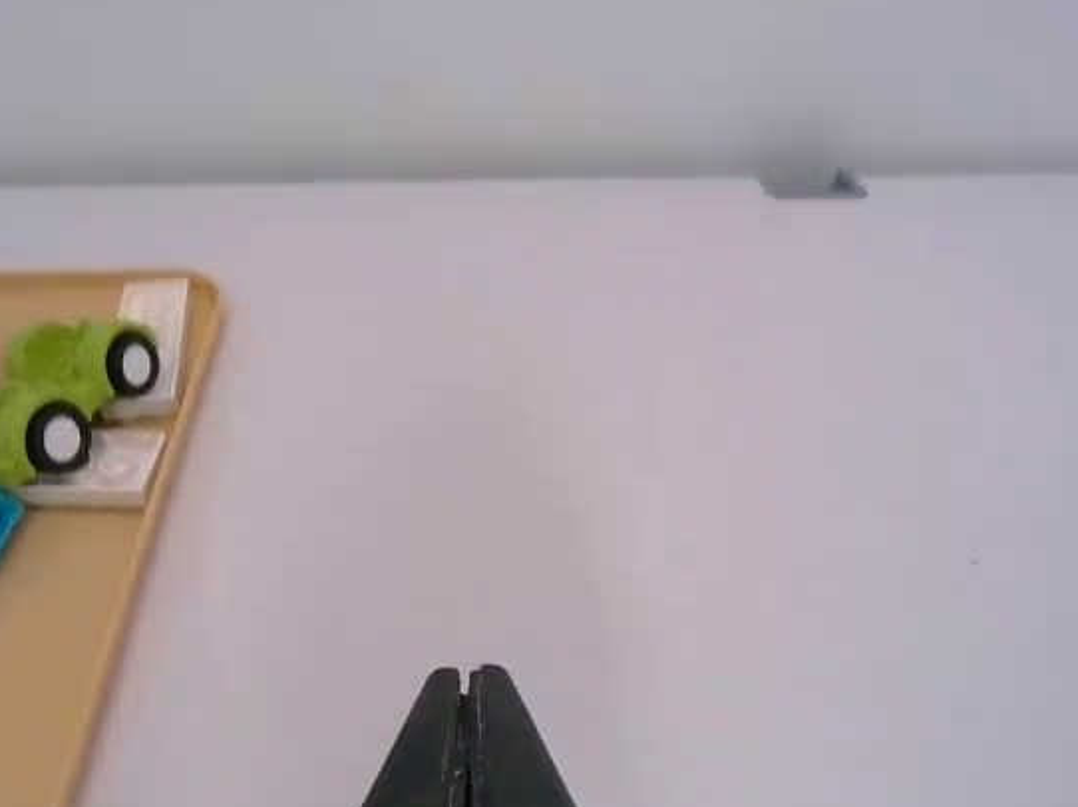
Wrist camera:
In normalised coordinates running from -1 at the left edge to +1 at the right edge, is the car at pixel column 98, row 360's horizontal coordinate positive or negative?
Negative.

Suppose a robot must pull the car, not push it, so it lines up with the image centre. Which side of the car should the gripper hold, right or left?
Right.

